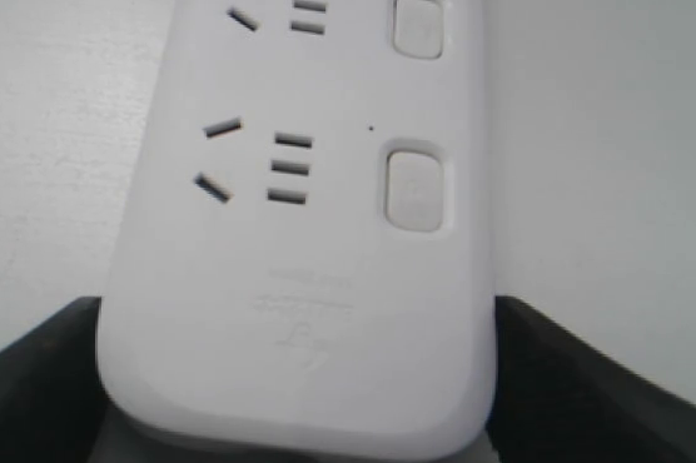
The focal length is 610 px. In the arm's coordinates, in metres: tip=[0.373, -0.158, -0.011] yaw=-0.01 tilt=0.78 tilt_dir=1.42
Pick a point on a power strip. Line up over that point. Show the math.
Power strip: pixel (296, 244)
Going straight down, the gripper lands at: (301, 366)
Error right in the picture ~ -0.003 m
Error up in the picture ~ 0.018 m
Picture right, in the arm's axes = (cos(yaw), sin(yaw)) = (cos(-0.01), sin(-0.01)) = (1.000, -0.010)
Picture up, in the arm's axes = (-sin(yaw), cos(yaw)) = (0.010, 1.000)
Move = error right * picture right + error up * picture up = -0.003 * (1.000, -0.010) + 0.018 * (0.010, 1.000) = (-0.003, 0.018) m
Goal = tip + move = (0.373, -0.158) + (-0.003, 0.018) = (0.370, -0.140) m
Distance to move = sqrt((-0.003)**2 + 0.018**2) = 0.018 m
Lined up before the move (within 0.02 m)? 0.018 < 0.02, so yes
